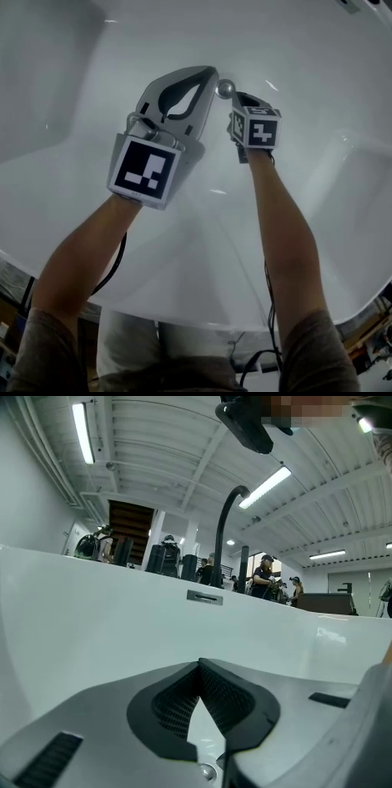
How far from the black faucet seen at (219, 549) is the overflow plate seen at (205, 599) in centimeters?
about 18.7 centimeters
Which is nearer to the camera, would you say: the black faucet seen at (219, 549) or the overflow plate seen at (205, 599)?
the overflow plate
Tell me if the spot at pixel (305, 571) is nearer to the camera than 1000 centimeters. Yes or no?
yes
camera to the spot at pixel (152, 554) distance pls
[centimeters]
about 33.1 centimeters
